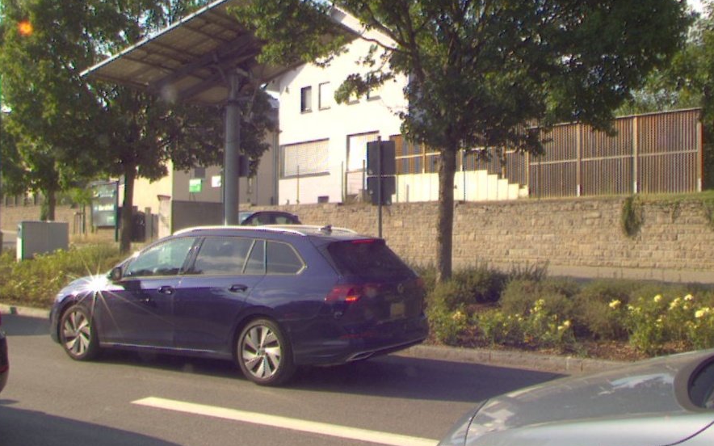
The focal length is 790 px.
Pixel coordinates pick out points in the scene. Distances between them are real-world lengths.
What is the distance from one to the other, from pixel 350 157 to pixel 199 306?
32598mm

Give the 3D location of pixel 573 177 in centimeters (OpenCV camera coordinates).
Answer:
(747, -153, 2756)

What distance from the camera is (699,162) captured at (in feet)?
79.8

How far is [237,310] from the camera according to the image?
25.0 ft

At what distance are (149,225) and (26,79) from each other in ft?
104

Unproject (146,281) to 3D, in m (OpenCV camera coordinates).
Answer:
(-2.21, 0.59, 8.28)

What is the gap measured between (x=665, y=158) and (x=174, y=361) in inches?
802

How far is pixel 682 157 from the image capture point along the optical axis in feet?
81.1

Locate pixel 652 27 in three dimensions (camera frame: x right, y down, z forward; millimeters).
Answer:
(3437, -2187, 9289)

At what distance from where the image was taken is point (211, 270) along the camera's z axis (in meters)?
8.33

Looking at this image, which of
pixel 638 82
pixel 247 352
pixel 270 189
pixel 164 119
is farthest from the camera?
pixel 270 189

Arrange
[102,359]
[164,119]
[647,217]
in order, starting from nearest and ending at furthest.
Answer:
[102,359] < [164,119] < [647,217]

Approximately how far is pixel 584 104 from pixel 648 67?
109cm

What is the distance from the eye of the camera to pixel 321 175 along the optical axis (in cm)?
4166

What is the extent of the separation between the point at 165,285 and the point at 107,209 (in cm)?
4398

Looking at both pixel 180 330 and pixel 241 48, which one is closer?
pixel 180 330

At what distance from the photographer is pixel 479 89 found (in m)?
10.5

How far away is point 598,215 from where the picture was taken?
24.4m

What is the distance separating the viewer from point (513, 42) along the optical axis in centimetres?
985

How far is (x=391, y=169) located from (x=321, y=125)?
2790 centimetres

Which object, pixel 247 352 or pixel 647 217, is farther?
pixel 647 217

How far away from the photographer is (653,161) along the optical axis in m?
25.4

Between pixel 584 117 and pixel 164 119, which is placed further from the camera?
pixel 164 119
